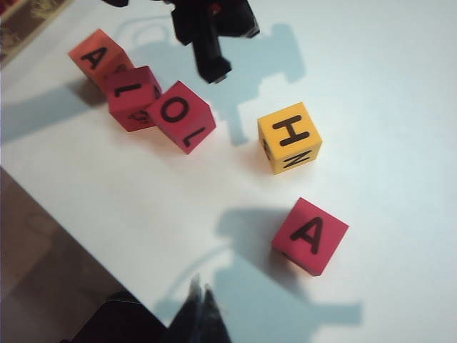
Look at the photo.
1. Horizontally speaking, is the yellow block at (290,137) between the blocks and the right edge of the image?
yes
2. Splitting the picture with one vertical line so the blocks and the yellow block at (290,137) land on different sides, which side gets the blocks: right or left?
left
